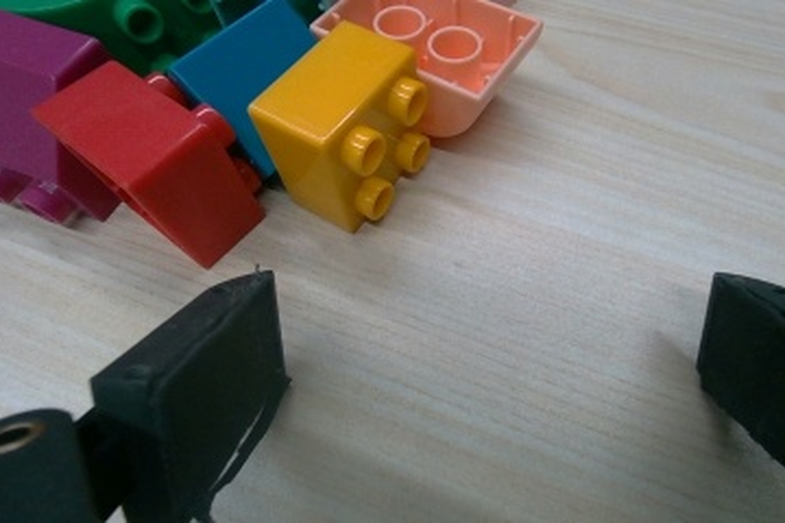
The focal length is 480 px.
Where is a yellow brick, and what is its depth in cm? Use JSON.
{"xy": [339, 123], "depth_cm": 8.9}
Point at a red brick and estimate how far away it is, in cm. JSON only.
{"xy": [151, 153], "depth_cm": 8.6}
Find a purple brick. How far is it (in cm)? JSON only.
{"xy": [31, 90], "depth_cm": 9.8}
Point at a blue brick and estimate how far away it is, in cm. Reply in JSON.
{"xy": [234, 57], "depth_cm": 10.3}
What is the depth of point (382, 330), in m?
0.104
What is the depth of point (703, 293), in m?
0.107
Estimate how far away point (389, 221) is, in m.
0.117
